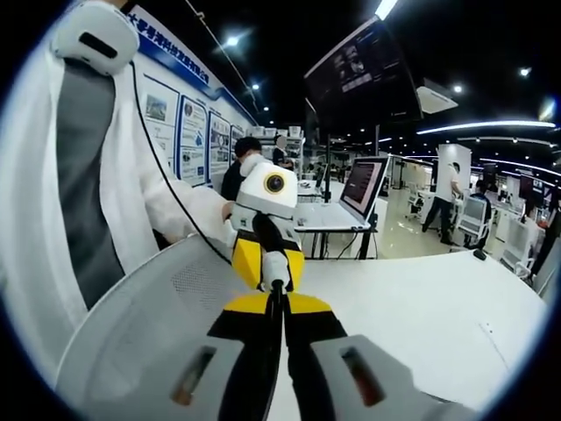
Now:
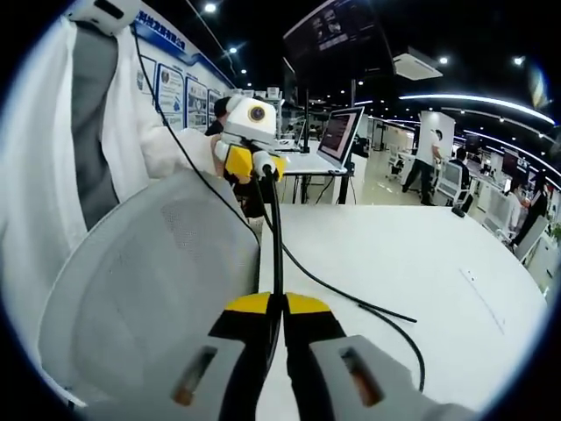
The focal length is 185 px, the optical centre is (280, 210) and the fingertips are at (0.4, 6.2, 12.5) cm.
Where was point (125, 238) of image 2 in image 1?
[133, 312]
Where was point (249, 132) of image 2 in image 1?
[265, 204]
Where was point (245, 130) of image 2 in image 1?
[261, 202]
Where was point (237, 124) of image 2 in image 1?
[251, 196]
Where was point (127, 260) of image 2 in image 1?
[135, 333]
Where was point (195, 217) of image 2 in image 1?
[205, 283]
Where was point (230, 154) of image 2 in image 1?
[236, 250]
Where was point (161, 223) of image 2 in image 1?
[171, 290]
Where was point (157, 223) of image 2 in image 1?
[166, 291]
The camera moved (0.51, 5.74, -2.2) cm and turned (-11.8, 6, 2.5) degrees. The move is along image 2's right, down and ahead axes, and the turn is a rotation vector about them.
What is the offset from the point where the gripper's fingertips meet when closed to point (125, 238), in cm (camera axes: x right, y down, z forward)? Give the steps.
In image 1: (133, 312)
Lens distortion: too large to triangulate
Depth: about 14.6 cm
Right of the camera: about -16.8 cm
Down from the camera: about 3.0 cm
Offset = (right, down, depth) - fingertips = (-16.8, 3.0, 14.6) - (0.4, 6.2, 12.5) = (-17.2, -3.2, 2.1) cm
Between the fingers? no
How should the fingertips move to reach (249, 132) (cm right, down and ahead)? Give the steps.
In image 1: (265, 204)
Lens distortion: too large to triangulate
Depth: about 25.3 cm
Right of the camera: about -4.6 cm
Down from the camera: about -11.6 cm
Offset = (right, down, depth) - fingertips = (-4.6, -11.6, 25.3) - (0.4, 6.2, 12.5) = (-5.0, -17.8, 12.8) cm
Between the fingers? no
